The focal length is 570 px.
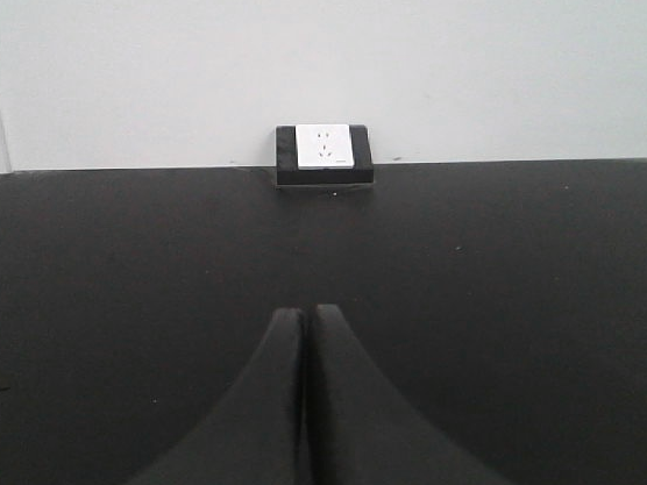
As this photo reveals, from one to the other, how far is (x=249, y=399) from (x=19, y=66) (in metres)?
0.901

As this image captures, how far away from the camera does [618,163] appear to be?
0.953 meters

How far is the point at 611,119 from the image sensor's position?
0.946 m

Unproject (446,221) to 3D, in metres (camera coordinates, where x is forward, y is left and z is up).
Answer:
(0.745, -0.158, 0.028)

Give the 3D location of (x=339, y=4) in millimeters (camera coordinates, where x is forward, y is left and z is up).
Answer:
(819, -23, 349)

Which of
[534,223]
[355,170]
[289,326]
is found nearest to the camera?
[289,326]

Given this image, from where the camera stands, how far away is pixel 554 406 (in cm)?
44.9

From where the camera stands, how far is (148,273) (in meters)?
0.614

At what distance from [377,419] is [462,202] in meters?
0.750

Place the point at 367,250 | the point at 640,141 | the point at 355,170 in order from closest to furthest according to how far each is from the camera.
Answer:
the point at 367,250, the point at 355,170, the point at 640,141

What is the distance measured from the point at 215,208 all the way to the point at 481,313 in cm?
37.8

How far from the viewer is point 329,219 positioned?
29.39 inches

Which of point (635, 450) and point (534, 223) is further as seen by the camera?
point (534, 223)

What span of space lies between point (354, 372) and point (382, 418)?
13 mm

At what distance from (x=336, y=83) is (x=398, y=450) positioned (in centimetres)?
84.8

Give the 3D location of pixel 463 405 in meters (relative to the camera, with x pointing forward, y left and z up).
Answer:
(0.448, -0.105, -0.122)

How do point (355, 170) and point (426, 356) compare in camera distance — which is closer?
point (426, 356)

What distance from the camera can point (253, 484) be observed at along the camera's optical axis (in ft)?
0.204

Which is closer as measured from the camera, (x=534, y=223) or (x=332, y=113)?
(x=534, y=223)

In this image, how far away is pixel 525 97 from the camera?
2.998 feet

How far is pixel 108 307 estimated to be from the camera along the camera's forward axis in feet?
1.820

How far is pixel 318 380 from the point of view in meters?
0.101

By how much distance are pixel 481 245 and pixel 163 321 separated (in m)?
0.372
